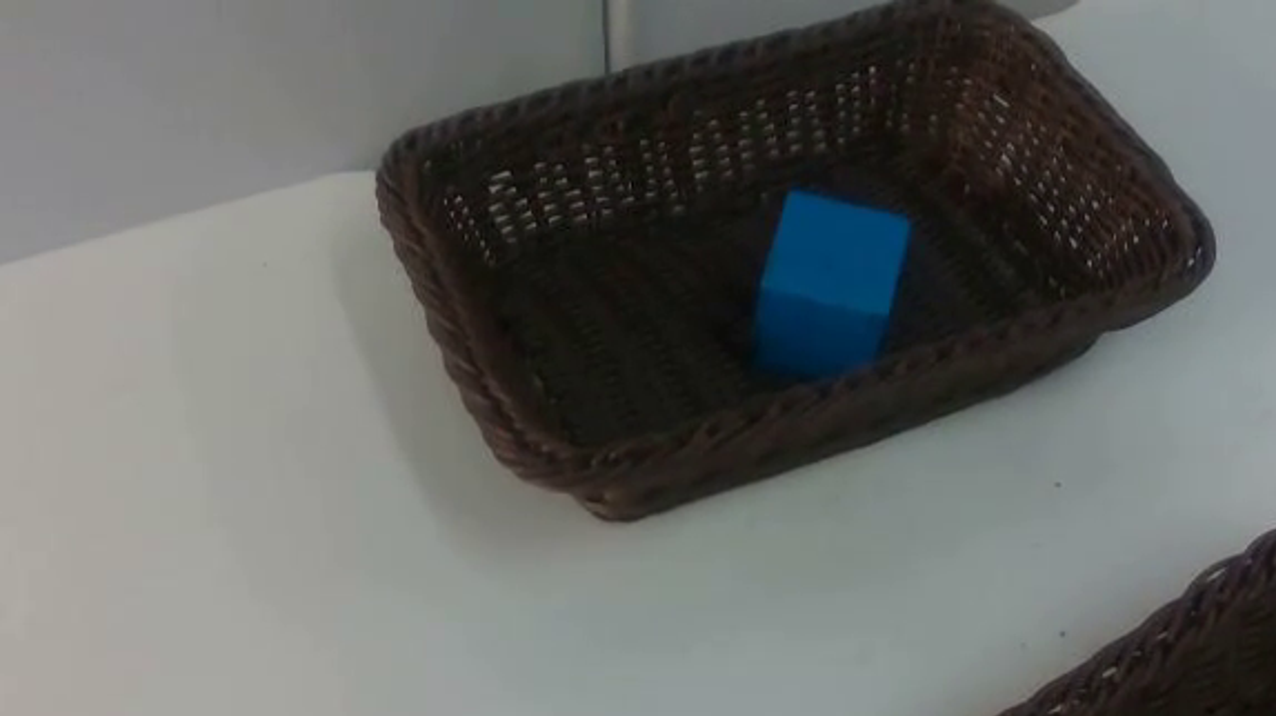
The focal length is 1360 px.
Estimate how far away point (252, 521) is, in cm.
52.3
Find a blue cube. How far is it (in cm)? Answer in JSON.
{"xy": [836, 254], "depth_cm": 51.6}
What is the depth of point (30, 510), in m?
0.52
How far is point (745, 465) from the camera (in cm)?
51.5
